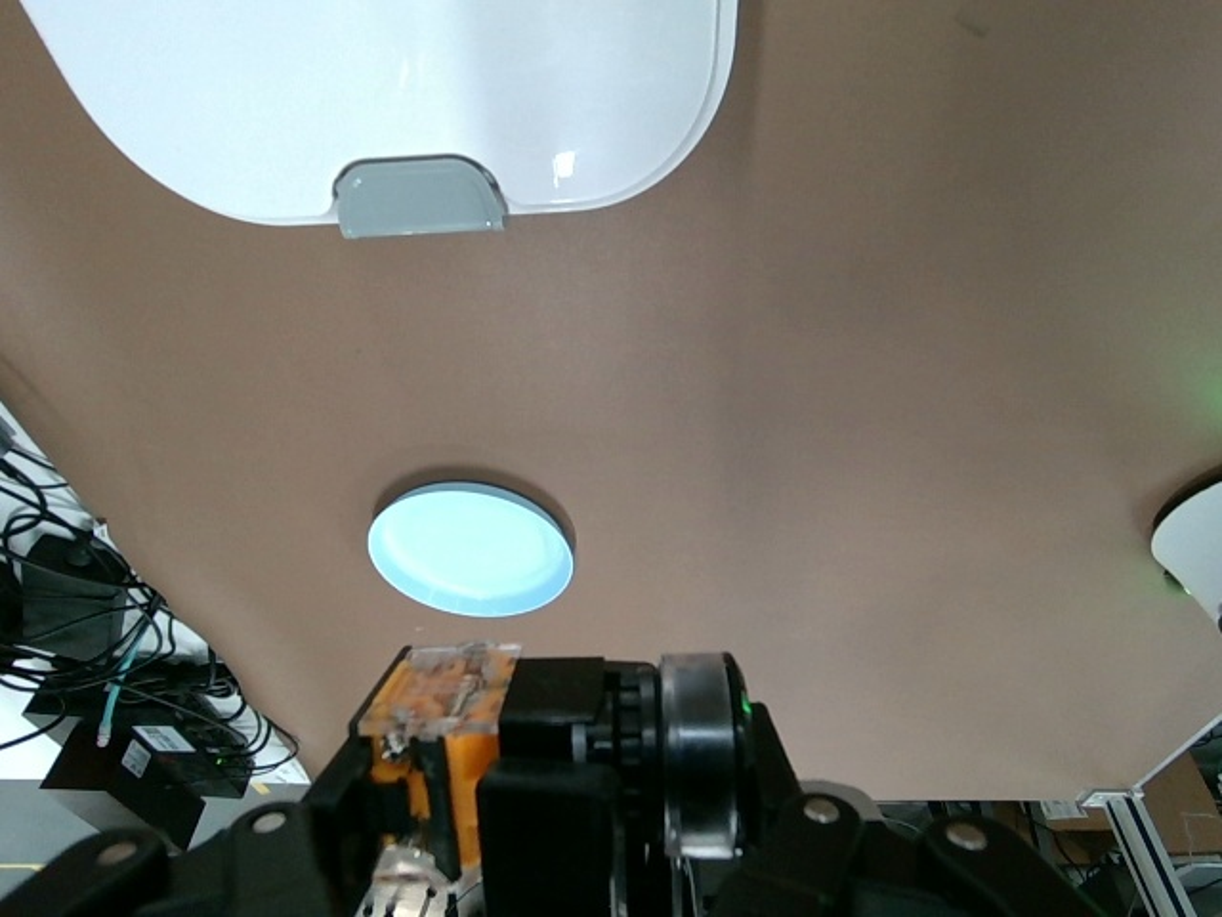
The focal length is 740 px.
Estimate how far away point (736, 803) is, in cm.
12.0
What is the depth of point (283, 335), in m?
0.522
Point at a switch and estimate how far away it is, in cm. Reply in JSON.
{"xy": [424, 199], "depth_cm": 28.0}
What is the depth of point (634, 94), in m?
0.255
